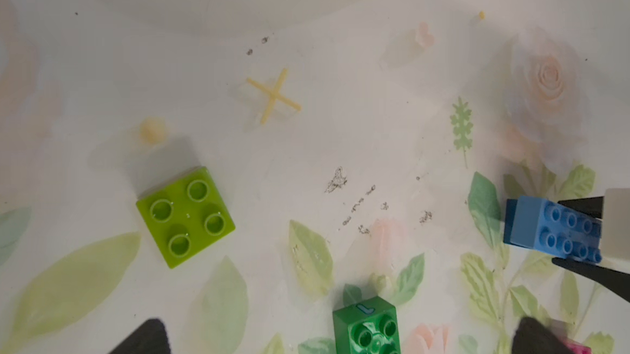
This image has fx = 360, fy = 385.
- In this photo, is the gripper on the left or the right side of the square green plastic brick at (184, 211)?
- Right.
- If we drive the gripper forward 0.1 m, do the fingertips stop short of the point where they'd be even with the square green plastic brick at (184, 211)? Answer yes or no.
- No.
